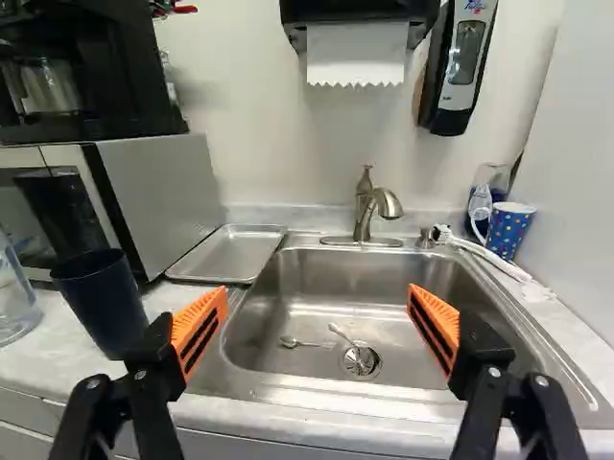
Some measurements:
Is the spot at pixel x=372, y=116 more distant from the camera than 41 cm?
Yes
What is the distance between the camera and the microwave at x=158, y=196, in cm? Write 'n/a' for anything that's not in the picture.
51.9
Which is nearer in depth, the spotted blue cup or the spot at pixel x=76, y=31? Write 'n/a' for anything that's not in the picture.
spot at pixel x=76, y=31
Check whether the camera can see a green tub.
No
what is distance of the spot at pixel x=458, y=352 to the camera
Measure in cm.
11.6
